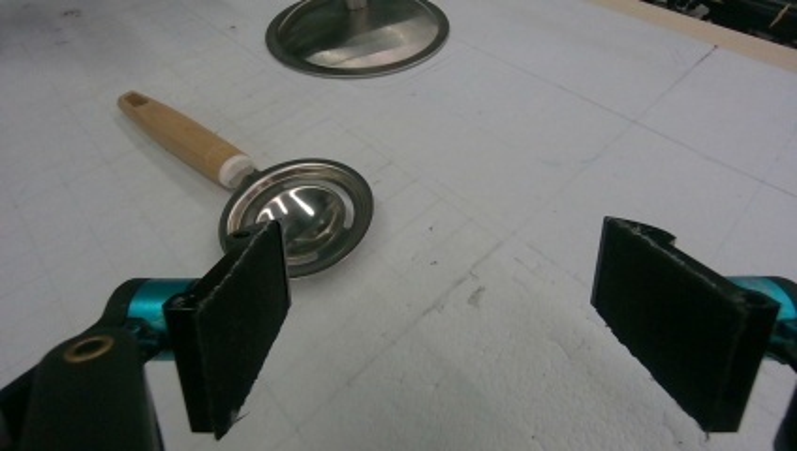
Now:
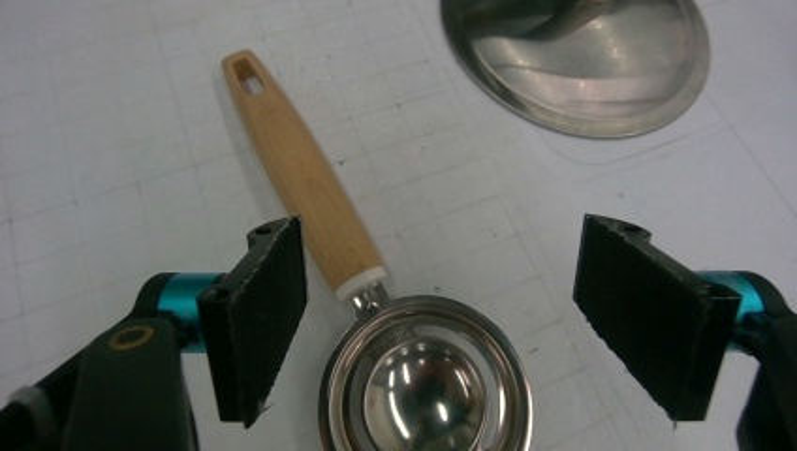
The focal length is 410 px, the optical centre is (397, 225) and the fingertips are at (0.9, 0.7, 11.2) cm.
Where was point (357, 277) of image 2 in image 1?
[229, 160]
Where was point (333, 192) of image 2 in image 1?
[206, 130]
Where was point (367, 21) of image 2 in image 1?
[218, 65]
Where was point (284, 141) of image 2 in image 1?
[167, 118]
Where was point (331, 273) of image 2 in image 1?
[212, 166]
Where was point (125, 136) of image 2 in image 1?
[50, 162]
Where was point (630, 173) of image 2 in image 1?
[417, 83]
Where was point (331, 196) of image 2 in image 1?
[205, 132]
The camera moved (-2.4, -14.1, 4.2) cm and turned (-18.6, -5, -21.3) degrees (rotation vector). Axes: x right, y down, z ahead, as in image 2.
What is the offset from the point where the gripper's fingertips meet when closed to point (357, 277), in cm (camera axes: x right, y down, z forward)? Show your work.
In image 1: (229, 160)
Lens distortion: small
Corrected for the turn = (229, 160) rotated by (18.6, 5, 21.3) degrees = (314, -41)
Disparity in y = -41 - 277 = -318 px
Pixels from centre = -41 - 225 = -266 px
Depth = (focal length * move down - pixels from centre * move ahead) / disparity = (410 * (-14.1) - (-266) * 4.2) / (-318) = (-5781 - (-1117.2)) / (-318) = -4663.8 / (-318) = 14.7 cm
Right of the camera = (x - centre x) * depth / focal length = (357 - 397) * 14.7 / 410 = -1.4 cm
Down from the camera = (y - centre y) * depth / focal length = (277 - 225) * 14.7 / 410 = 1.9 cm
From the fingertips = (right, down, depth) - fingertips = (-1.4, 1.9, 14.7) - (0.9, 0.7, 11.2) = (-2.3, 1.2, 3.5) cm
Is that point where the fingertips would close? no
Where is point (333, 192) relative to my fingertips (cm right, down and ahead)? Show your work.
In image 1: (206, 130)
Lens distortion: small
Corrected for the turn = (206, 130) rotated by (18.6, 5, 21.3) degrees = (299, -88)
Disparity in y = -88 - 192 = -280 px
Pixels from centre = -88 - 225 = -313 px
Depth = (focal length * move down - pixels from centre * move ahead) / disparity = (410 * (-14.1) - (-313) * 4.2) / (-280) = (-5781 - (-1314.6)) / (-280) = -4466.4 / (-280) = 16.0 cm
Right of the camera = (x - centre x) * depth / focal length = (333 - 397) * 16.0 / 410 = -2.5 cm
Down from the camera = (y - centre y) * depth / focal length = (192 - 225) * 16.0 / 410 = -1.3 cm
From the fingertips = (right, down, depth) - fingertips = (-2.5, -1.3, 16.0) - (0.9, 0.7, 11.2) = (-3.4, -2.0, 4.8) cm
Is that point where the fingertips would close? no
